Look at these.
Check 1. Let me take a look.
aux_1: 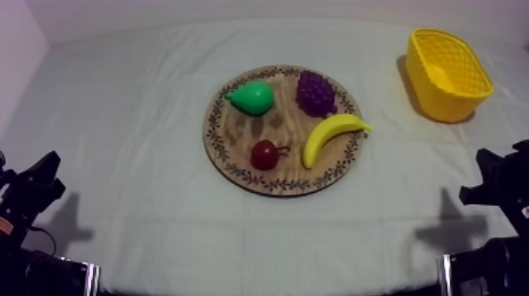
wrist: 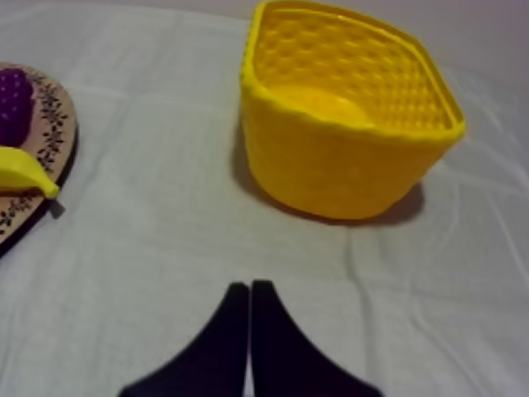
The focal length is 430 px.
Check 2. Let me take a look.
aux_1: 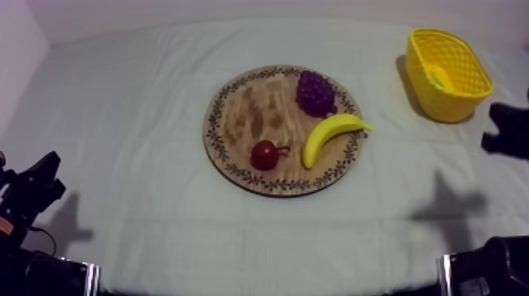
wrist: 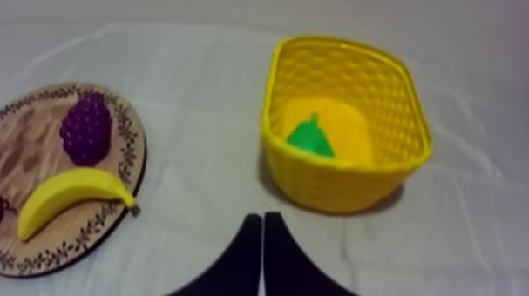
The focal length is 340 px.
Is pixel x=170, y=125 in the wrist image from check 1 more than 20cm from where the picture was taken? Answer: yep
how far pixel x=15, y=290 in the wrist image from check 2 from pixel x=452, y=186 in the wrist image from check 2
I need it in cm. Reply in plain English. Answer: The Euclidean distance from pixel x=15, y=290 in the wrist image from check 2 to pixel x=452, y=186 in the wrist image from check 2 measures 56.0cm.
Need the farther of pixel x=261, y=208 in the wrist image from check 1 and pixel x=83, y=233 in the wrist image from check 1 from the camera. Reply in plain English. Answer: From the camera's viewpoint, the farther of pixel x=261, y=208 in the wrist image from check 1 and pixel x=83, y=233 in the wrist image from check 1 is pixel x=261, y=208 in the wrist image from check 1.
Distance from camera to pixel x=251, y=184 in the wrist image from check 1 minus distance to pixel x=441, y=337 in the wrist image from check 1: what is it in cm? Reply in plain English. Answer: The depth offset of pixel x=251, y=184 in the wrist image from check 1 relative to pixel x=441, y=337 in the wrist image from check 1 is 7.3cm.
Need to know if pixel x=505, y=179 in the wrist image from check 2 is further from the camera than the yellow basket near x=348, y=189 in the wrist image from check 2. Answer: yep
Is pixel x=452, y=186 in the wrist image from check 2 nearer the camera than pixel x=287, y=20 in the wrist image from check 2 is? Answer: yep
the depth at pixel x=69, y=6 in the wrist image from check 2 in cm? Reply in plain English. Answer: Seen from the camera, pixel x=69, y=6 in the wrist image from check 2 lies at a depth of 58.8cm.
